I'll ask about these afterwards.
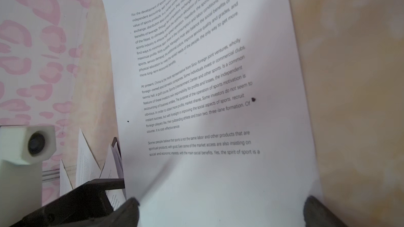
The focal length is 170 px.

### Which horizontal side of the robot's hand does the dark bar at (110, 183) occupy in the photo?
left

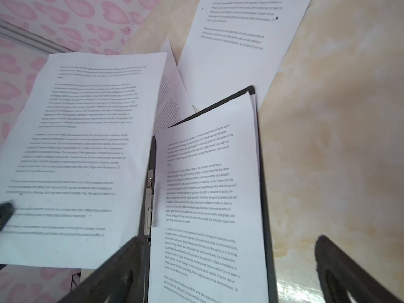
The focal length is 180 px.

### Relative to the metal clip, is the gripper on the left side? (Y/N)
N

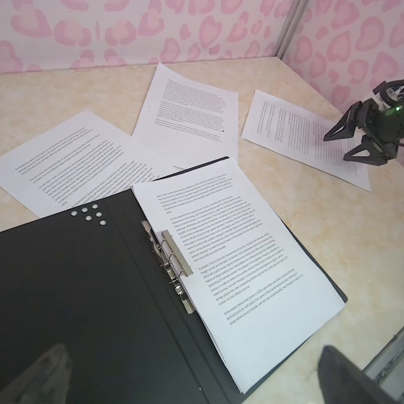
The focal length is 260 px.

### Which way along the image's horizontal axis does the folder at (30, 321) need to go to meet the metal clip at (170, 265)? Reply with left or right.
right

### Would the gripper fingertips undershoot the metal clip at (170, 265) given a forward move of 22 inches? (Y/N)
N

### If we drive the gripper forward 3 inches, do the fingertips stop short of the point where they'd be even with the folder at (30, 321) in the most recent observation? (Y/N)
Y

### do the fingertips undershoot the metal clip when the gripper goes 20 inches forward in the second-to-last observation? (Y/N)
N

